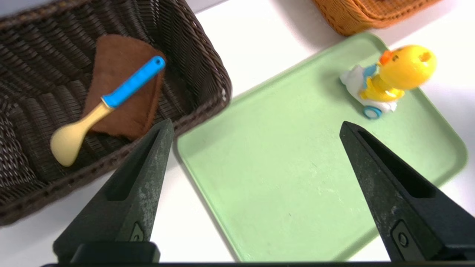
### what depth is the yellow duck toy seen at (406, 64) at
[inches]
10.8 in from the camera.

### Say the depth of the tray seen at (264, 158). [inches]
Approximately 13.6 in.

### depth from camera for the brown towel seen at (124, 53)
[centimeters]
Maybe 28.3 cm.

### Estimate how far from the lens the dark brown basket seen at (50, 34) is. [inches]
It's about 10.8 in away.

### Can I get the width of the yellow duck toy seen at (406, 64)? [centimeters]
Looks like 5.2 cm.

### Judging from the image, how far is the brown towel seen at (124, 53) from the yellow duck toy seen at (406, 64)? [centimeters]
It's about 33.1 cm.

